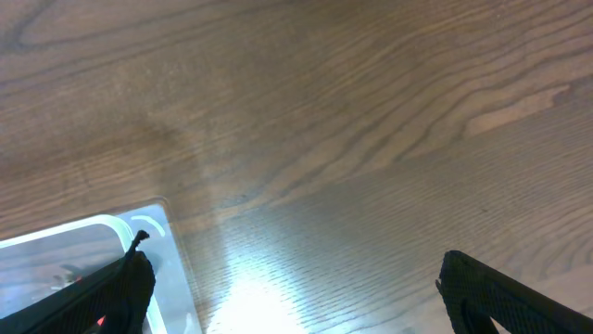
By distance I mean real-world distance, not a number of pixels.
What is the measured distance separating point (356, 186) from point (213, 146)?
0.515 ft

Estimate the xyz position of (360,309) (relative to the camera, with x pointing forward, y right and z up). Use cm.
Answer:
(33.2, 7.4, -15.9)

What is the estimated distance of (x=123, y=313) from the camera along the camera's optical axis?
85 millimetres

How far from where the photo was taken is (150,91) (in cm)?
31.1

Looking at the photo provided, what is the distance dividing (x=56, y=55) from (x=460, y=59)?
1.374 ft

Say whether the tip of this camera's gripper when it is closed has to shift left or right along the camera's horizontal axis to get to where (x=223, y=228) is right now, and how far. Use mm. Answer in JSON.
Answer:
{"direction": "left", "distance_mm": 75}

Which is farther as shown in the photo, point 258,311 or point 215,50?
point 258,311

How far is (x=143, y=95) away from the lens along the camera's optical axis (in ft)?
1.02

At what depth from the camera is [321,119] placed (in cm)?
31.5

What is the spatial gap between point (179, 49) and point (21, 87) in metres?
0.17

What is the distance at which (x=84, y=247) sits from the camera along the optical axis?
0.32m

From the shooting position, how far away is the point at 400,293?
331 mm

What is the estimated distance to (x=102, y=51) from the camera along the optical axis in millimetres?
307

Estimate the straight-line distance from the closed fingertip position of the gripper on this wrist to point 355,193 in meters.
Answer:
0.24

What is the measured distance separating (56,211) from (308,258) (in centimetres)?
27.6

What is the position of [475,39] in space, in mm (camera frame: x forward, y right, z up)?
(311, 190, 132)

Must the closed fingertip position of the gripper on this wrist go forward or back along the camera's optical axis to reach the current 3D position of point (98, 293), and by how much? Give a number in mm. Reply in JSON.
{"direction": "back", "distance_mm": 22}

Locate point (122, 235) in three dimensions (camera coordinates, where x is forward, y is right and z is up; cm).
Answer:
(32.2, -18.4, -7.5)

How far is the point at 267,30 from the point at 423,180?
228 millimetres

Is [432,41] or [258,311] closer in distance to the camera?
[432,41]

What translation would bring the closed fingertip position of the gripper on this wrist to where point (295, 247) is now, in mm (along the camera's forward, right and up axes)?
(231, 2, -53)

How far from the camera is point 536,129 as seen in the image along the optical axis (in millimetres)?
319

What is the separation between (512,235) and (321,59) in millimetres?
282

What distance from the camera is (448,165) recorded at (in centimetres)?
32.0
